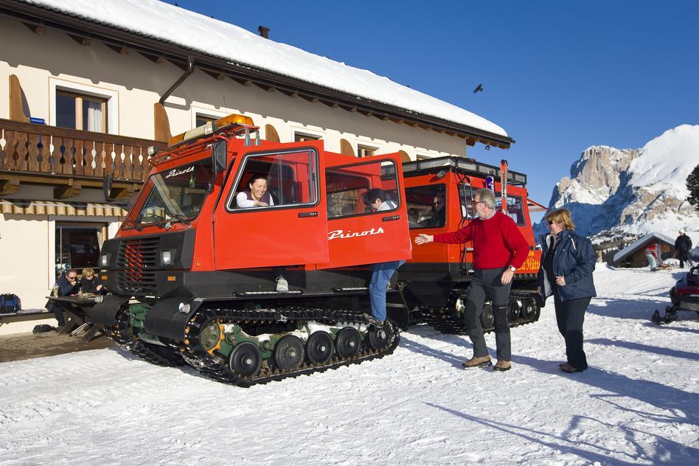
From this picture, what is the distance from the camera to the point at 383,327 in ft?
23.8

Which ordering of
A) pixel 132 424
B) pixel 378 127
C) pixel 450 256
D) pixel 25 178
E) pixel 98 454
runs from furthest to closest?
pixel 378 127, pixel 25 178, pixel 450 256, pixel 132 424, pixel 98 454

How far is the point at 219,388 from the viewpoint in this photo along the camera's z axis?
19.6ft

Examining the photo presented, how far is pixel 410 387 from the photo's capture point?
570 centimetres

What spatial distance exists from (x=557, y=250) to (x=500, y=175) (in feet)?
13.2

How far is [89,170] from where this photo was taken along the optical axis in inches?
439

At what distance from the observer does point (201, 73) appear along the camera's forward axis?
14.0 m

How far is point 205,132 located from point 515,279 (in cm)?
625

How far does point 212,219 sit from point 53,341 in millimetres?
5932

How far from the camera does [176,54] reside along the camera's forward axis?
1261 centimetres

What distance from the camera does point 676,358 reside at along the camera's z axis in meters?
6.70

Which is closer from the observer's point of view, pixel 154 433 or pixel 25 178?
pixel 154 433

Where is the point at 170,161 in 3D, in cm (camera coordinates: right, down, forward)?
(-224, -89, 689)

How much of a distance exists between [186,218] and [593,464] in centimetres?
441

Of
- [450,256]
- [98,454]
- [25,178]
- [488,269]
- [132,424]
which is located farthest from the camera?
[25,178]

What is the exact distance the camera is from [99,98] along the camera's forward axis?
12552 millimetres

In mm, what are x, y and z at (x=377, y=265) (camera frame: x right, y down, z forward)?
(361, 417, 7161)

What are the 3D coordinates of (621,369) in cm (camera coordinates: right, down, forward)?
(307, 153, 619)

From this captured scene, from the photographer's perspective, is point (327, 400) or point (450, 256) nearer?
point (327, 400)

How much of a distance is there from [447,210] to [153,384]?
200 inches

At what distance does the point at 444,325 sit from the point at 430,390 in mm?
3358

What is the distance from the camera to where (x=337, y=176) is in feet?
23.9

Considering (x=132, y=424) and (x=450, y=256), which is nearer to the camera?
(x=132, y=424)
